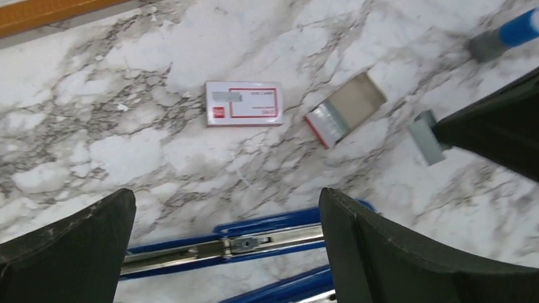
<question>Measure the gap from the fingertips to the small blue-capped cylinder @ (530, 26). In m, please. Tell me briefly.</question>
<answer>The gap is 0.353 m.</answer>
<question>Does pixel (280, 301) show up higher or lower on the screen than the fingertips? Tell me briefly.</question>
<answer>In the photo, pixel (280, 301) appears lower than the fingertips.</answer>
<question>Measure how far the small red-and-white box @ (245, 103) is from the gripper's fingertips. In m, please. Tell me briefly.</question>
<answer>0.164 m from the fingertips.</answer>
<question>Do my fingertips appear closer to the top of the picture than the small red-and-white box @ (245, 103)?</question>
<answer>No.</answer>
